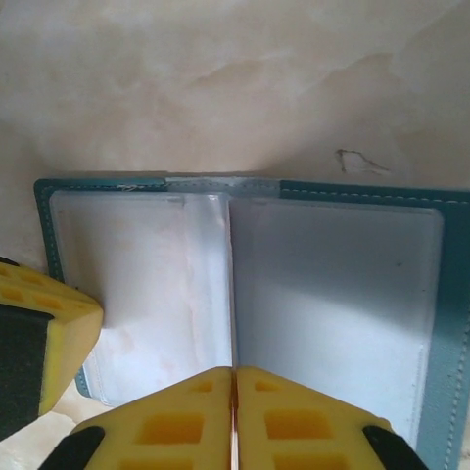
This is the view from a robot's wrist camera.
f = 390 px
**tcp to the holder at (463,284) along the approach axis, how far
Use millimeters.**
31 millimeters.

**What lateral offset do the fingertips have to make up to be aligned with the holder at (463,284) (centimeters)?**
Right 7.1 centimeters.

